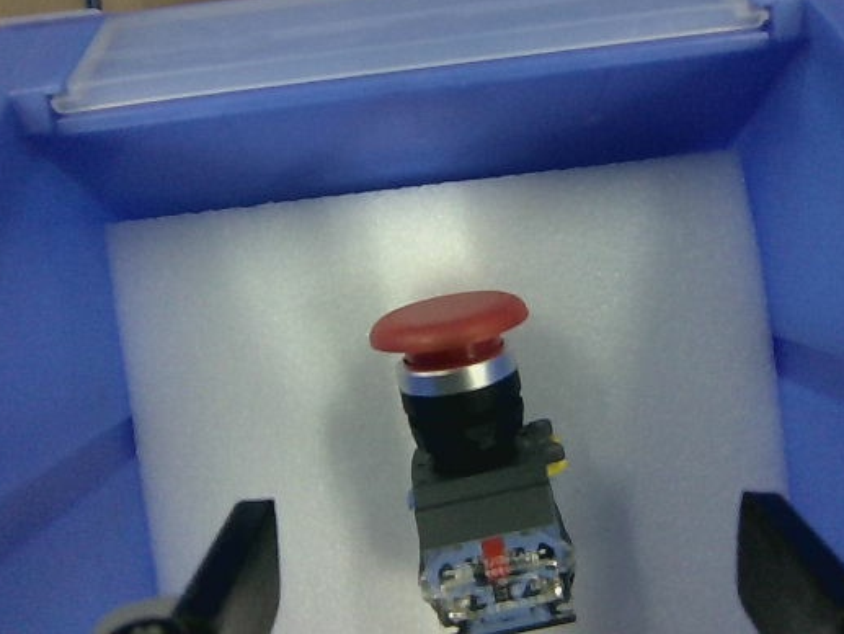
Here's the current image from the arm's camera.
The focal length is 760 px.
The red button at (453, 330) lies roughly 4.1 cm from the fingertips.
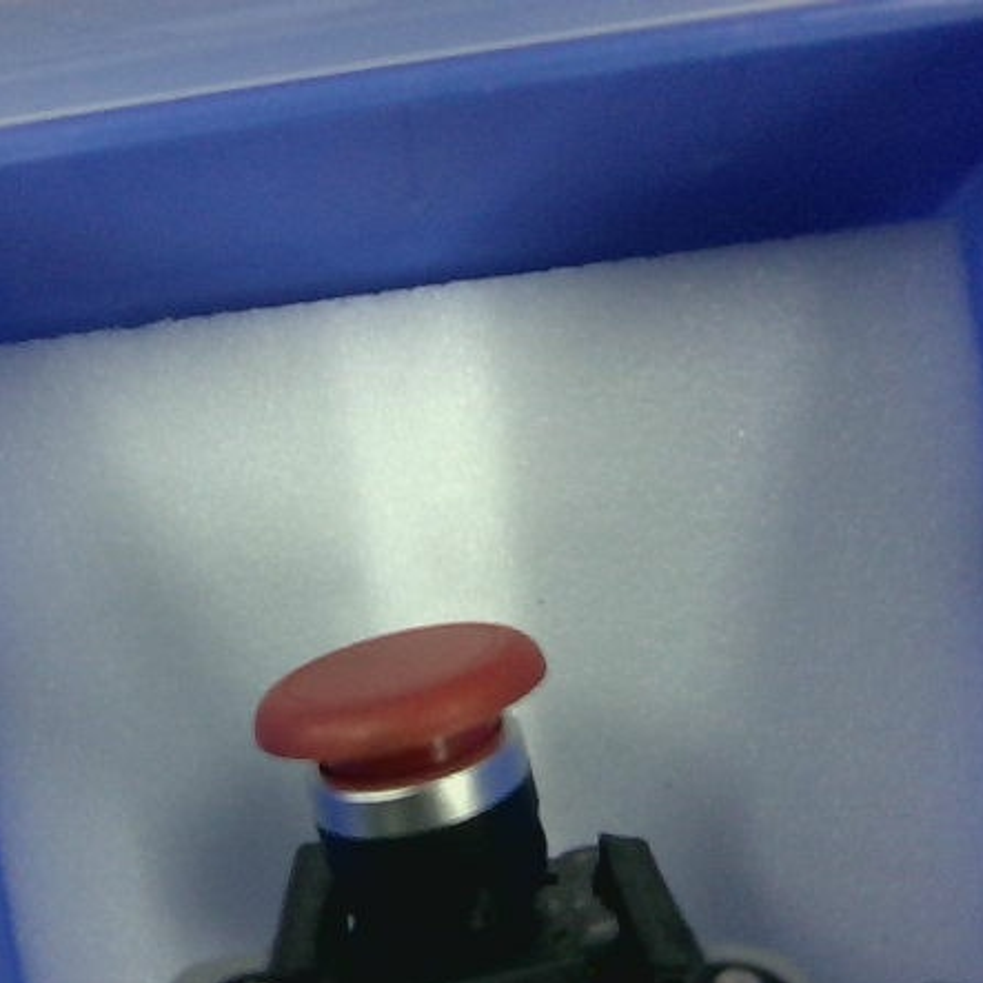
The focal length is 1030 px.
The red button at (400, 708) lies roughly 4.6 cm from the fingertips.
